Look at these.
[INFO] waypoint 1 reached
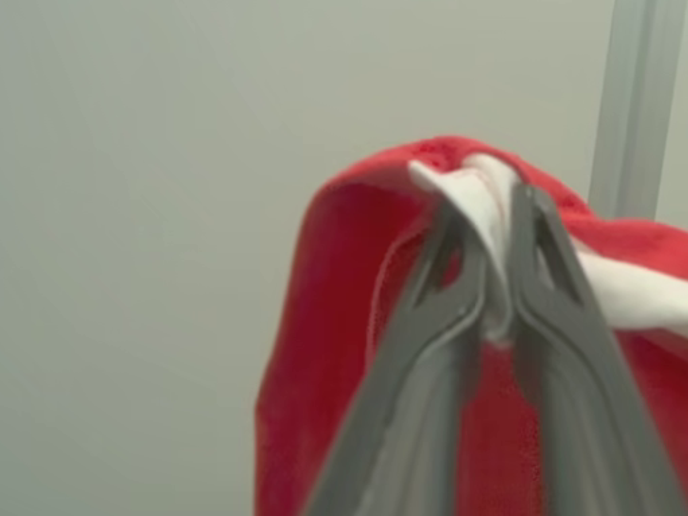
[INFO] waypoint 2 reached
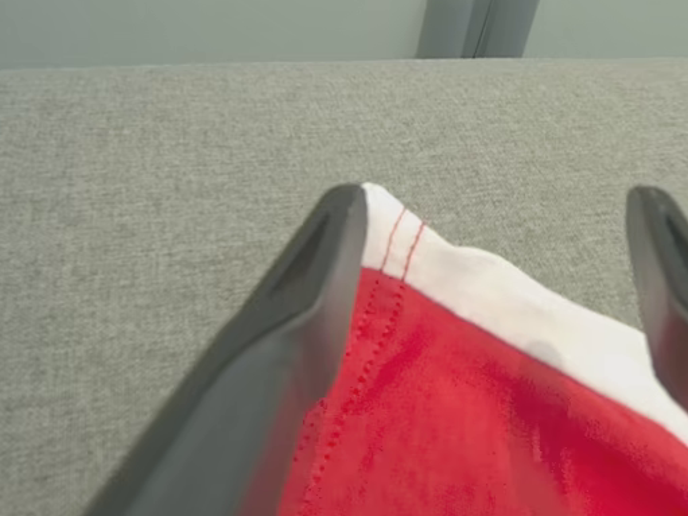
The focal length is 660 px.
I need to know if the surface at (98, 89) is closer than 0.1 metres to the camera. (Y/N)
N
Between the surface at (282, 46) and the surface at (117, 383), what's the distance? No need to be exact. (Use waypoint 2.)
About 0.43 metres apart.
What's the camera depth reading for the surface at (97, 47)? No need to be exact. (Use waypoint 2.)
0.50 metres, roughly.
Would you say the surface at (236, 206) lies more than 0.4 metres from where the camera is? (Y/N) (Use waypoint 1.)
Y
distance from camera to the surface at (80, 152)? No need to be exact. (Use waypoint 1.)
The depth is 0.49 metres.
